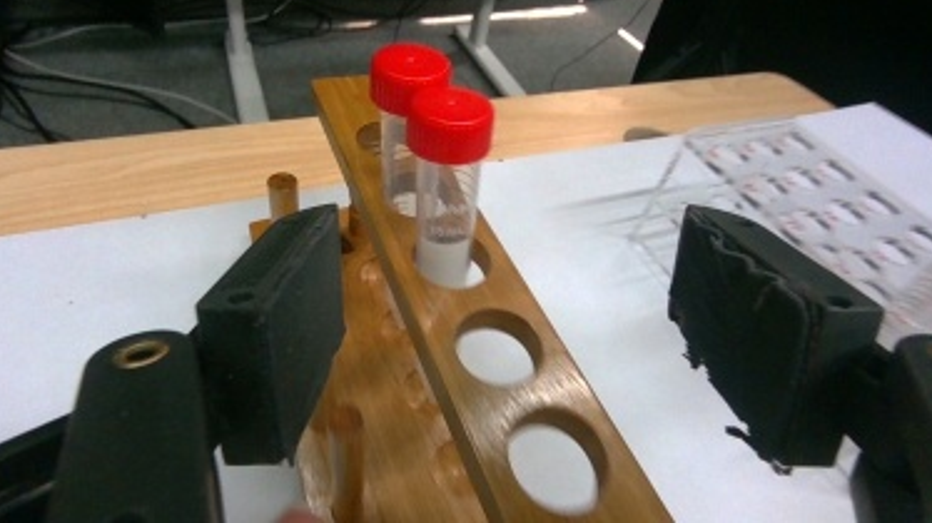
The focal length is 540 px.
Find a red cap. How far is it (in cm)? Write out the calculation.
Position in the image: (409, 65)
Edges: (372, 79), (447, 79)
Size in the image = 447 - 372 = 75 px
Real size: about 1.9 cm
Distance = focal length * real size / size in the image = 540 * 1.9 / 75 = 13.7 cm
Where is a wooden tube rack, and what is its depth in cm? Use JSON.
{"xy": [487, 409], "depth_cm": 12.3}
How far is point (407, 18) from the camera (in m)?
1.935
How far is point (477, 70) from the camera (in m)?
1.725
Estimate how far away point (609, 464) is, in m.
0.119
